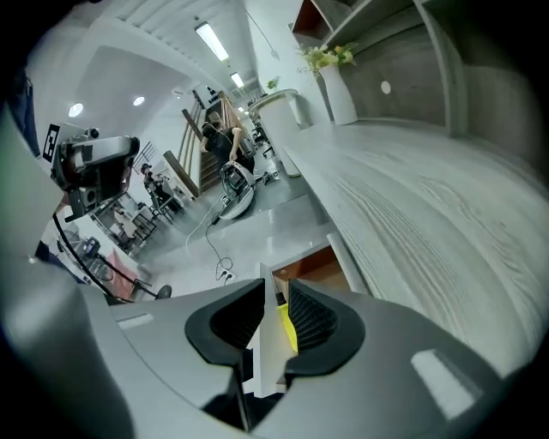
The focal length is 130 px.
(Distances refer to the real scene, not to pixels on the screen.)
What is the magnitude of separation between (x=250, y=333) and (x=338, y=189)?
163 millimetres

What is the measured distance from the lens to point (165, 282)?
1327 millimetres

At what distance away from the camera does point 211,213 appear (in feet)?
5.203

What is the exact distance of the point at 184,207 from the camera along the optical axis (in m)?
2.778

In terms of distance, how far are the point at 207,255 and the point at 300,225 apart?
3.409ft

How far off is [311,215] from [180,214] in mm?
2777

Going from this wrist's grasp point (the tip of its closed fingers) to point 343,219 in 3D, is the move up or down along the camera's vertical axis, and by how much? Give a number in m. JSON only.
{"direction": "up", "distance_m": 0.051}

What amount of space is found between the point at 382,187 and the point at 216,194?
249.4 cm

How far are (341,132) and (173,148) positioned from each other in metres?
4.049

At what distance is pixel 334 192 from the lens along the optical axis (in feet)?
0.455

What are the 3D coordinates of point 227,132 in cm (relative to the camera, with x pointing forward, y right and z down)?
(130.6, -56.8, -99.3)

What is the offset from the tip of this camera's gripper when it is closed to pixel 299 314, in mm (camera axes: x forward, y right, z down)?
(-18, 26, 24)

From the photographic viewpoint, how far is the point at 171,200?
2.337 meters

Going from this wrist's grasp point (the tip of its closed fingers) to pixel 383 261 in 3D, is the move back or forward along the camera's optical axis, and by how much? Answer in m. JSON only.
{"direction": "back", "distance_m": 0.038}

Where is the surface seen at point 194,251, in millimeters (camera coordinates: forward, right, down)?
(1262, -901, 378)

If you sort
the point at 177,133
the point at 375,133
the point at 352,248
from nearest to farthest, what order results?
the point at 352,248 < the point at 375,133 < the point at 177,133

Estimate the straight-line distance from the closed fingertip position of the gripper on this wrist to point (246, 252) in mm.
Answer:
1118

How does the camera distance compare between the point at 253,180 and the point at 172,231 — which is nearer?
the point at 253,180

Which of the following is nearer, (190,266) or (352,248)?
(352,248)

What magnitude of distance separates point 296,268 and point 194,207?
107.82 inches

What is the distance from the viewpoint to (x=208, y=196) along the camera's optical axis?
7.885ft

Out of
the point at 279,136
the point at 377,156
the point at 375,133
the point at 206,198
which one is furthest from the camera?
the point at 206,198

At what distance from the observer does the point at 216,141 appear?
1.308m

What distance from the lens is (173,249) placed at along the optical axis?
1317mm

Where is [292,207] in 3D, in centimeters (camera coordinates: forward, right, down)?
(101.7, 12.5, -8.1)

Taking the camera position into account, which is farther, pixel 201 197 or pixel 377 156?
pixel 201 197

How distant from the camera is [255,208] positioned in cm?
112.0
